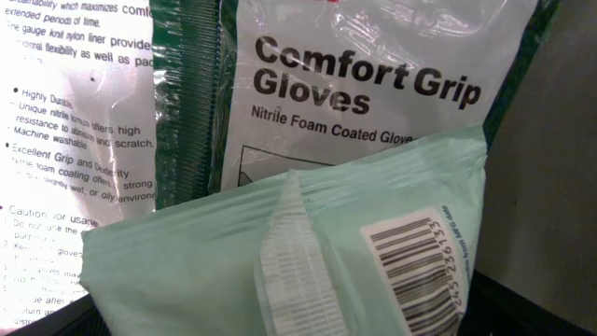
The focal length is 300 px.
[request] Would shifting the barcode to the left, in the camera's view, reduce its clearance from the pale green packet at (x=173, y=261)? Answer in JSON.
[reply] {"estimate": "yes"}
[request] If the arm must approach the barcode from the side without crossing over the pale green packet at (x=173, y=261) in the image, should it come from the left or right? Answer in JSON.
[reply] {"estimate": "right"}
